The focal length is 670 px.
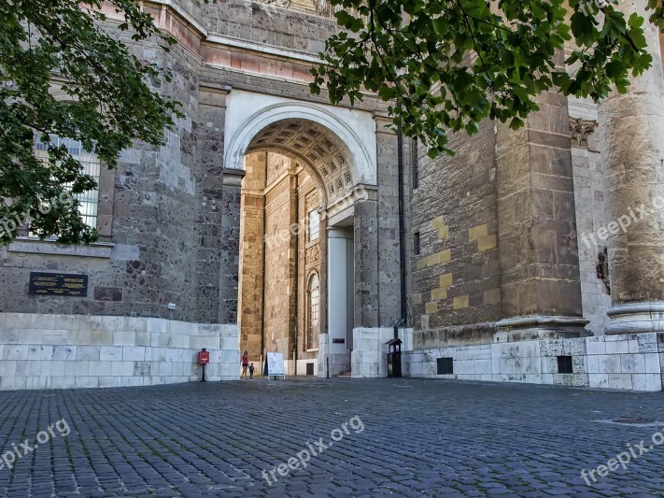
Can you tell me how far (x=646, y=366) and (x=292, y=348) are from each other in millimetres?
19393

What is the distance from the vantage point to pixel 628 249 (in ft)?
44.8

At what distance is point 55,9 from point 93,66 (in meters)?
0.75

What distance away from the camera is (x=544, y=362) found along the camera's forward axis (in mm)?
15128

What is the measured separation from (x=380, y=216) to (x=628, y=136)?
34.3 ft

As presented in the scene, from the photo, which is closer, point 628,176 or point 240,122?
point 628,176

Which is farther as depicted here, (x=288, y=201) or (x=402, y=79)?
(x=288, y=201)

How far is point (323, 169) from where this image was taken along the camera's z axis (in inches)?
1021

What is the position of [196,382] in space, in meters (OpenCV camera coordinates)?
(-3.80, 3.75, 18.75)

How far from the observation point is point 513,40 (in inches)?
212

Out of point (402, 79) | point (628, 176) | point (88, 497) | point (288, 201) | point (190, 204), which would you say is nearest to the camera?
point (88, 497)

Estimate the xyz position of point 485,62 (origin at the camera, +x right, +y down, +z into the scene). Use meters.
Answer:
(1.35, -1.64, 5.86)

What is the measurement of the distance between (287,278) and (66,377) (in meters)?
15.3

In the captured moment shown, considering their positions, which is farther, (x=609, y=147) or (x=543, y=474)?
(x=609, y=147)

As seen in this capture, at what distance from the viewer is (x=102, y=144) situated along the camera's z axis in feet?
28.0

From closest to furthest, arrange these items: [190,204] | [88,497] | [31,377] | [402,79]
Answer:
[88,497] < [402,79] < [31,377] < [190,204]

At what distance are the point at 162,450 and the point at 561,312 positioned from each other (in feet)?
40.1

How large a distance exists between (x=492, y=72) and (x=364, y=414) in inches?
203

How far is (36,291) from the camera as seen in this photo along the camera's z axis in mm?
16897

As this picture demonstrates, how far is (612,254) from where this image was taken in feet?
46.2

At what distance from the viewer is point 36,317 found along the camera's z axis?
54.9 feet

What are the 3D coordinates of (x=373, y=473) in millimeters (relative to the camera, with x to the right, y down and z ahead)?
(306, 1669, 4966)

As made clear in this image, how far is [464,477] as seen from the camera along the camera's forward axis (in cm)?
471
